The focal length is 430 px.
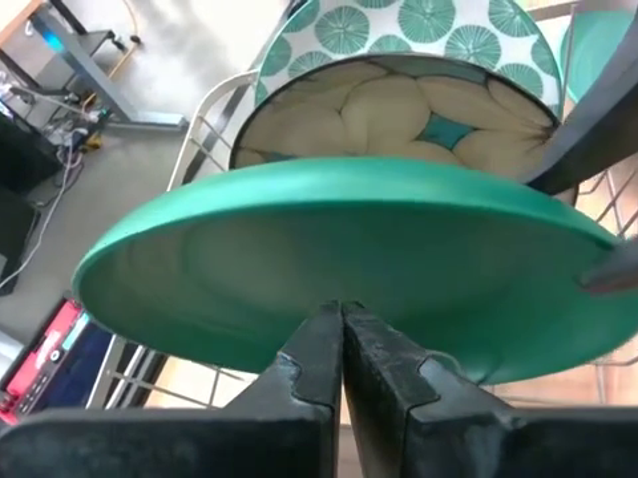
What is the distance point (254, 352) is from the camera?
0.697ft

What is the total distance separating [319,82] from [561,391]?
255 millimetres

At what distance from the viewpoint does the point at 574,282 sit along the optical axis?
0.493 feet

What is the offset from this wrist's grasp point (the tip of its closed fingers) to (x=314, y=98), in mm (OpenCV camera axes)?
(-8, -98, 131)

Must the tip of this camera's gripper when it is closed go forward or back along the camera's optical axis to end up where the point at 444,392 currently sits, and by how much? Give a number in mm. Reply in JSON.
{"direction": "back", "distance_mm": 47}

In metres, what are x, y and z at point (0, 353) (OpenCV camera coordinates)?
(-1.277, 0.461, 1.654)

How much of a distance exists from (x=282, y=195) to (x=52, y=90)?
3.028 m

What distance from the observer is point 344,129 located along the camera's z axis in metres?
0.258

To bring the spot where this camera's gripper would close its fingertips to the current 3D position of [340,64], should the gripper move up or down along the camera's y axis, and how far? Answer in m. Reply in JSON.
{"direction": "up", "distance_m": 0.108}

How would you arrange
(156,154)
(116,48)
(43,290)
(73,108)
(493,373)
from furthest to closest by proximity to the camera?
(116,48)
(73,108)
(156,154)
(43,290)
(493,373)

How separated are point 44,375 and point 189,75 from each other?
1.776m

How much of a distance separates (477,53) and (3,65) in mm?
3163

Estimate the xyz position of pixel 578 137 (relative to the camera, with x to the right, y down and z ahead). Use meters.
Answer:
(0.082, -0.032, 0.139)

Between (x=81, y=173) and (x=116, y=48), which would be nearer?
(x=81, y=173)

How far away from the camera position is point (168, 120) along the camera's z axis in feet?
6.786

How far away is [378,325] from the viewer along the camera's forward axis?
3.51 inches

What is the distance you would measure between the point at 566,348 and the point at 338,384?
14.7 cm

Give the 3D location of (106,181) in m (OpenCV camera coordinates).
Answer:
(-1.034, -0.281, 2.051)

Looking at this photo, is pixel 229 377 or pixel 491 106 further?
pixel 229 377

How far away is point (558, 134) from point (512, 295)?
0.203 feet

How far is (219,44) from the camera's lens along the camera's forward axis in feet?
7.779

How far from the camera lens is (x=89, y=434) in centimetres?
3.3

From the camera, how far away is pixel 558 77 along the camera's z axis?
0.266m

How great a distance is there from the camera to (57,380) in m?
1.043

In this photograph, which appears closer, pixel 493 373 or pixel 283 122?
pixel 493 373

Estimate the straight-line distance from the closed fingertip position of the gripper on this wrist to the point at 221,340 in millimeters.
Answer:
114

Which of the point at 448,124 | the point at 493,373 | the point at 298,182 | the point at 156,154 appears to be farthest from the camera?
the point at 156,154
